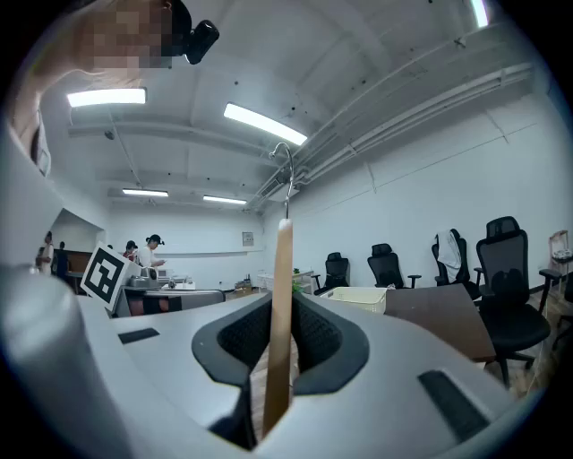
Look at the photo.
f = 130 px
- depth reading for the container located at (359, 297): 0.82 metres
- estimated depth of the spot at pixel (405, 238): 1.75 metres
- distance from the container located at (359, 297) to the spot at pixel (405, 238): 1.71 metres
- Euclidean distance the spot at pixel (303, 164) to the spot at pixel (328, 116): 1.21 metres
- more distant of the spot at pixel (336, 115) / the spot at pixel (303, 164): the spot at pixel (303, 164)
